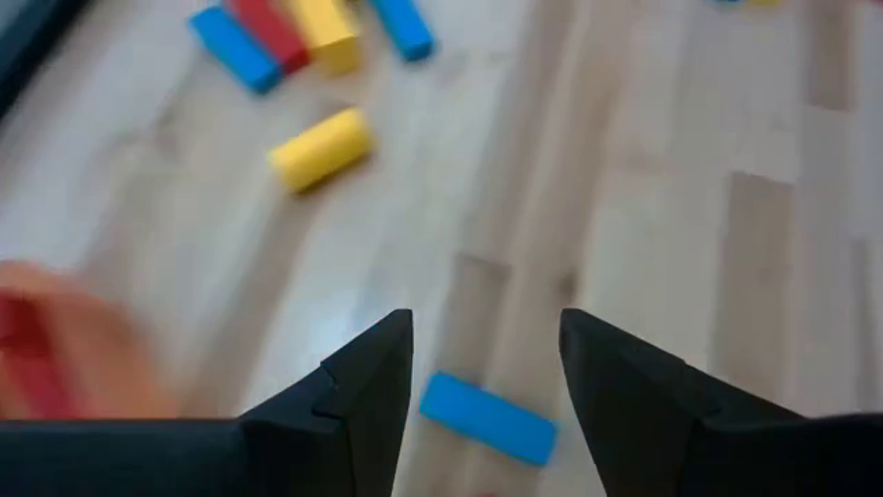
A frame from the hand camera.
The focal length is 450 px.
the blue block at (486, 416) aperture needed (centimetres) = 2.5
